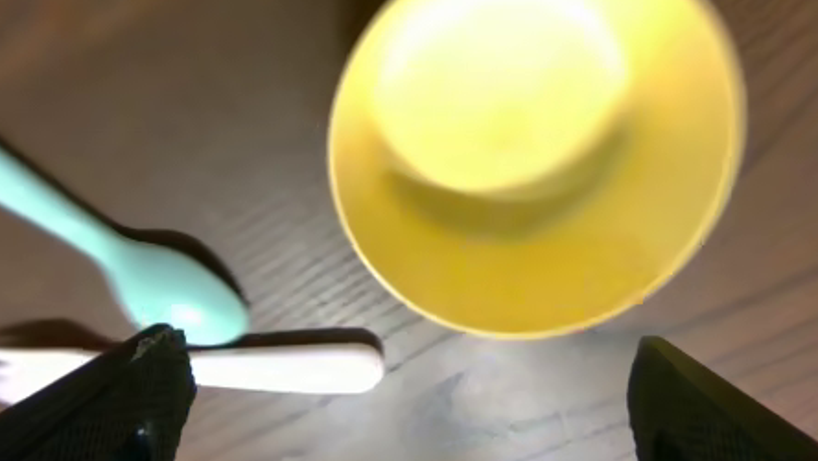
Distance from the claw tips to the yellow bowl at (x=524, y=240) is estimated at 12 cm.
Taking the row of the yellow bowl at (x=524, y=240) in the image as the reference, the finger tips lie below it.
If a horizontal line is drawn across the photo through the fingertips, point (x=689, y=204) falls above it.
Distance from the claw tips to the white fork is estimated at 20 cm.
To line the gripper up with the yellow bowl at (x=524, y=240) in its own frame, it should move 4 cm right and 4 cm down.
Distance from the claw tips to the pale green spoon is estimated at 14 cm.
